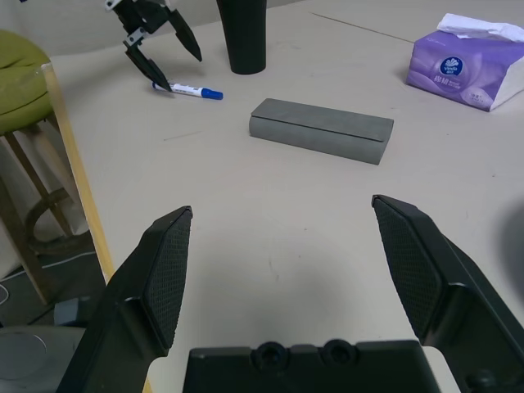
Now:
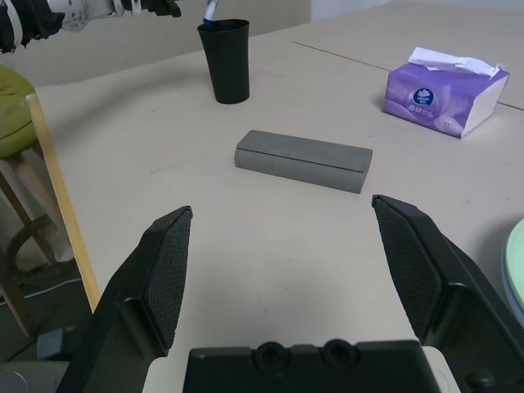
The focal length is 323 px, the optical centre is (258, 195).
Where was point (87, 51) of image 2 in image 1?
[102, 22]
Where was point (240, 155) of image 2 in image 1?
[255, 123]
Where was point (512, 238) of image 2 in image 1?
out of view
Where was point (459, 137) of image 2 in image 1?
[488, 110]
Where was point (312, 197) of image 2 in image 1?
[328, 167]
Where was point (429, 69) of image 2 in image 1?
[459, 36]
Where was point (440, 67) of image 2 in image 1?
[471, 35]
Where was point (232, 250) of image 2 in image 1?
[244, 217]
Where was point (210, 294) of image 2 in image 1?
[221, 259]
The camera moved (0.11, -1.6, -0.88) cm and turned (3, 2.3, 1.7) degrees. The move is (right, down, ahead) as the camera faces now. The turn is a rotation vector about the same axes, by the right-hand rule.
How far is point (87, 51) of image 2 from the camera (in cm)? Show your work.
In image 1: (102, 22)
Lens distortion: small
With the camera's turn undone = (102, 22) rotated by (-3, -2.3, -1.7) degrees = (85, 45)
Parallax in y = 45 - 51 = -6 px, too small to triangulate
Depth by eye ≈ 103.1 cm
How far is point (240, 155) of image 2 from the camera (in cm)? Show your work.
In image 1: (255, 123)
Lens distortion: small
With the camera's turn undone = (255, 123) rotated by (-3, -2.3, -1.7) degrees = (240, 141)
Parallax in y = 141 - 155 = -14 px
Pixels from centre = 141 - 195 = -54 px
Depth = (focal length * move down - pixels from centre * move ahead) / parallax = (323 * (-1.6) - (-54) * (-0.88)) / (-14) = (-516.8 - 47.52) / (-14) = -564.32 / (-14) = 40.3 cm
